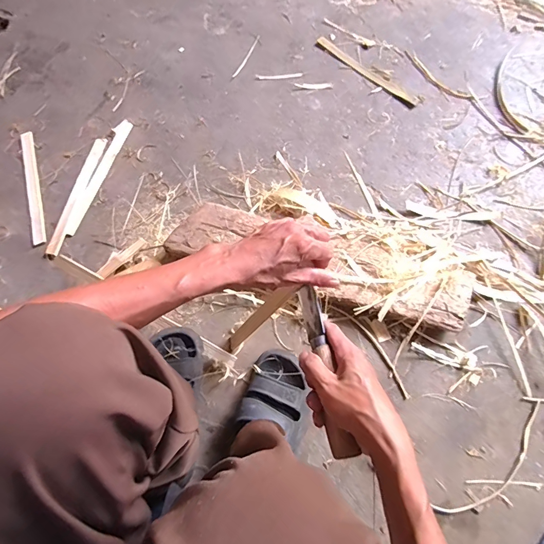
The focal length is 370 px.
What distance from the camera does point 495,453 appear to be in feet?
1.948

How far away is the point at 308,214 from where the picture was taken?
2.394ft

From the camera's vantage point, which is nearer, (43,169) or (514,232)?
(514,232)

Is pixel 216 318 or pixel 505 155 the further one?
pixel 505 155

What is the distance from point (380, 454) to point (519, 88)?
3.059ft

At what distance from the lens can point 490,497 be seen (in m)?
0.570

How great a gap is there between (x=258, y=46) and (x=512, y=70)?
2.043 ft

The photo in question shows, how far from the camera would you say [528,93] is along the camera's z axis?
2.796 ft

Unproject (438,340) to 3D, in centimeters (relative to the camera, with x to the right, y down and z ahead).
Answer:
(30.2, 12.4, 66.5)

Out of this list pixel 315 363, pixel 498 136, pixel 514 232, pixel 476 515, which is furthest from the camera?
pixel 498 136

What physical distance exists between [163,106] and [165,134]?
0.087 metres

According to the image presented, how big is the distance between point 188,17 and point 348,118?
53.4 centimetres

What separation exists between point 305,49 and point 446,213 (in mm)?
559

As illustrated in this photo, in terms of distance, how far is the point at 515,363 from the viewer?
632 mm

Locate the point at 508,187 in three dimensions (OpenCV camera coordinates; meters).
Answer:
(0.494, -0.177, 0.769)

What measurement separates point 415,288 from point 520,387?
23.9cm

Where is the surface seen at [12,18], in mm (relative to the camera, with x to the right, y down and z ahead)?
(-735, -716, 1041)

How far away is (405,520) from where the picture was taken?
29.7cm

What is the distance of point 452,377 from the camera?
0.635m

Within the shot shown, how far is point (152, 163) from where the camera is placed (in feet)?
2.712

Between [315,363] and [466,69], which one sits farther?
[466,69]

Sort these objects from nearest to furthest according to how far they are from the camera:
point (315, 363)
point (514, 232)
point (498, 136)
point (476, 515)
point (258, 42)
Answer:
point (315, 363)
point (476, 515)
point (514, 232)
point (498, 136)
point (258, 42)

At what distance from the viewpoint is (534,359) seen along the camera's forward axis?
2.097 ft
